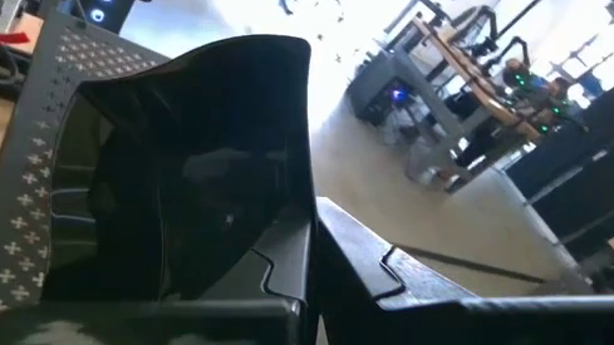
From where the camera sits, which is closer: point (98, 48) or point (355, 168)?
point (98, 48)

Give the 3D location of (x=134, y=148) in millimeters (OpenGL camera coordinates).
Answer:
(-59, 8, -135)

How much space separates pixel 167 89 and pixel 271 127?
0.035m

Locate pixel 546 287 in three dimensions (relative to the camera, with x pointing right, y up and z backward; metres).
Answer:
(1.470, -0.707, -2.641)

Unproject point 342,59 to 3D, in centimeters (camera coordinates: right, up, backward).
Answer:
(36.4, 118.9, -426.3)

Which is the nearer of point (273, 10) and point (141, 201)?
point (141, 201)

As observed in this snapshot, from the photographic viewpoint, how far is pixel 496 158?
138.32 inches

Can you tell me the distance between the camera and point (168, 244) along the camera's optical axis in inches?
5.28

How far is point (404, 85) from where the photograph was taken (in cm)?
344.0

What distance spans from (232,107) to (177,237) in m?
0.047

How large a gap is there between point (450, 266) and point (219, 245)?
2.850 meters

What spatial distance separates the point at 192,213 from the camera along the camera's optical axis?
0.438ft

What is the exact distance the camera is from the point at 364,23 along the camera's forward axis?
456.9cm

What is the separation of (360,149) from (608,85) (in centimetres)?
267.5

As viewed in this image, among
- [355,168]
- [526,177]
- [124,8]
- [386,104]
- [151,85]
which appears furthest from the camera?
[526,177]

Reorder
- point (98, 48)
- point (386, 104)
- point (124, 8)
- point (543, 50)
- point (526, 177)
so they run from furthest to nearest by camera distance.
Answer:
point (526, 177) > point (543, 50) > point (386, 104) > point (124, 8) > point (98, 48)

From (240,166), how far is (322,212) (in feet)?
0.143

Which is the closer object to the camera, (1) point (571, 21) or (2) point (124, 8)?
(2) point (124, 8)

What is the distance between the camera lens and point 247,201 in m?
0.128

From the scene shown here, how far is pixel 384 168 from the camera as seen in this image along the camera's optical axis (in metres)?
3.167

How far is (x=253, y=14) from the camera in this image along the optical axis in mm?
3658

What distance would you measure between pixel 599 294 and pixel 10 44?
2901 millimetres

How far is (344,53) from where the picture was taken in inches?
170.15
